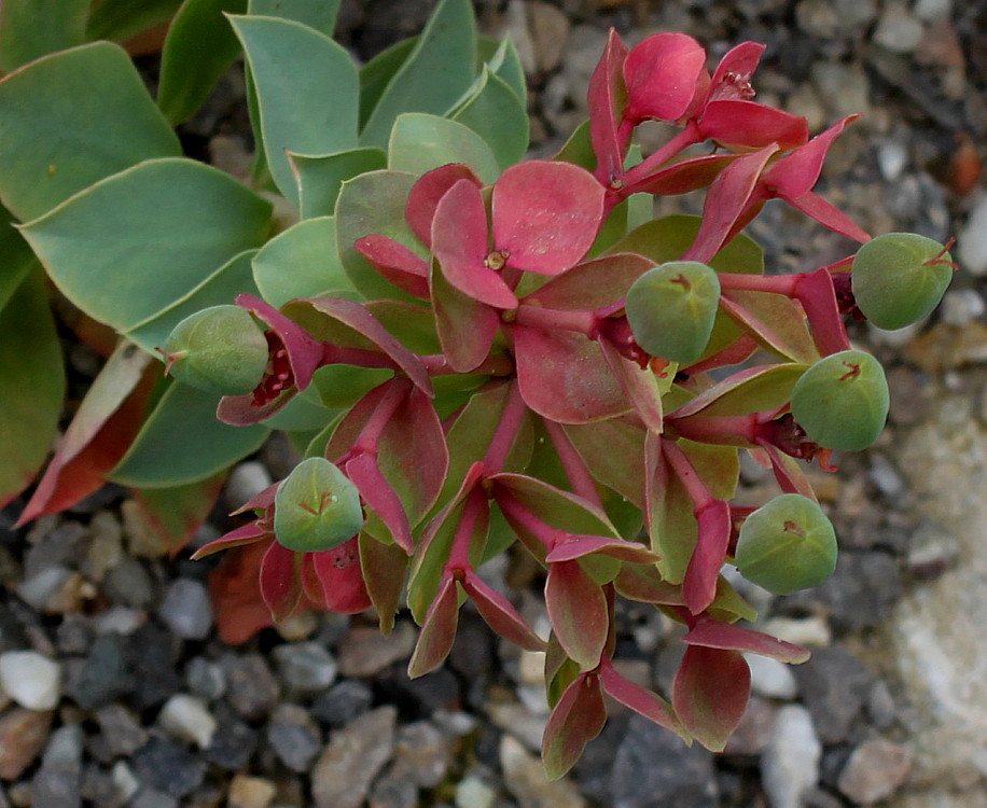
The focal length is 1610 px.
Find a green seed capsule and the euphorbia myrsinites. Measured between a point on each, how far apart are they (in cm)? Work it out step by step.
Green seed capsule: pixel (218, 351), depth ≈ 11.2 cm
Euphorbia myrsinites: pixel (581, 393), depth ≈ 12.5 cm
Gap across the image ≈ 2.6 cm
Depth gap = 12.5 - 11.2 = 1.3 cm
Distance = √(gap across the image² + depth gap²) = √(2.6² + 1.3²) = 2.9 cm
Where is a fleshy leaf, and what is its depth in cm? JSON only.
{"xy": [140, 222], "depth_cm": 15.5}
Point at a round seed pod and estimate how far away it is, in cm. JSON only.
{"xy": [842, 401], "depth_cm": 11.2}
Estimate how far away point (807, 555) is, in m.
0.112
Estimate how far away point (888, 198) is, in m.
0.231
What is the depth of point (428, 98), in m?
0.172
